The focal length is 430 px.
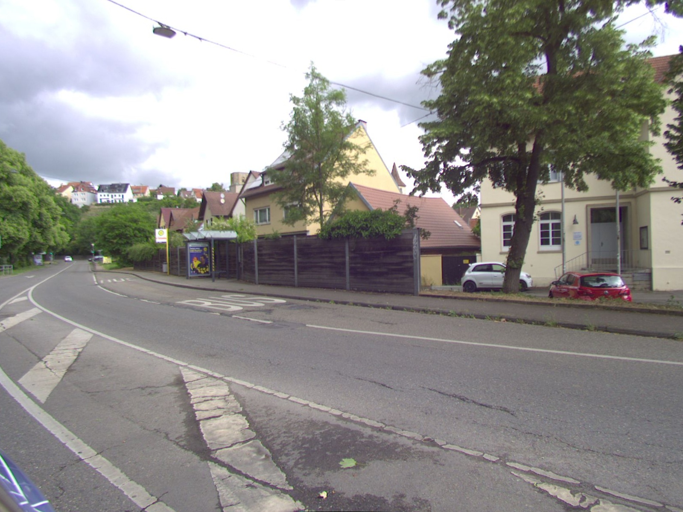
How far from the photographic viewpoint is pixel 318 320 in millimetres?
10168

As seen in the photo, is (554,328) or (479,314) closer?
(554,328)

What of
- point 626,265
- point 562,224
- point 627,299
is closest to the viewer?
point 627,299

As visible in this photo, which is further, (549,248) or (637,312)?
(549,248)

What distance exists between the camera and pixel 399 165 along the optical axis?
15278 millimetres

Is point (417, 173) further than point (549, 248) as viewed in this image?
No

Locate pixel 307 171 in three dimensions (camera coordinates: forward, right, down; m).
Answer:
(17.07, -1.33, -3.31)

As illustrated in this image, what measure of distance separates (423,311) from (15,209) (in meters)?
55.8

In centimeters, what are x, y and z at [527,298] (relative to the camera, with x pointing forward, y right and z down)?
(1160, 507, 111)

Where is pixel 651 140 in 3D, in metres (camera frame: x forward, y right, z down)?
(12.30, 8.98, -3.27)

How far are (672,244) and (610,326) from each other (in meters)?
15.5

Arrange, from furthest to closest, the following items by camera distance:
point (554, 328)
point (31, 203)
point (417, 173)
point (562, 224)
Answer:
point (31, 203) → point (562, 224) → point (417, 173) → point (554, 328)

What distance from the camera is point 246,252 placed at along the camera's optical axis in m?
21.5

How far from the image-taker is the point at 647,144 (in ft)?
40.5

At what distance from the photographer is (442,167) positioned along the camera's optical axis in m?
15.3

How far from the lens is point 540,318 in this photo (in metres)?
8.78

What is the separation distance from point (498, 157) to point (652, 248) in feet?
35.0

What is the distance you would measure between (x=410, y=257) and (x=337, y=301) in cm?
267

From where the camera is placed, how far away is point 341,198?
16786 millimetres

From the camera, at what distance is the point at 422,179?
14.9 meters

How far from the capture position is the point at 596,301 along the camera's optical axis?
1076cm

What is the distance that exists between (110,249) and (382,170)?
32297 millimetres

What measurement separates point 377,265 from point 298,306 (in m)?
3.12
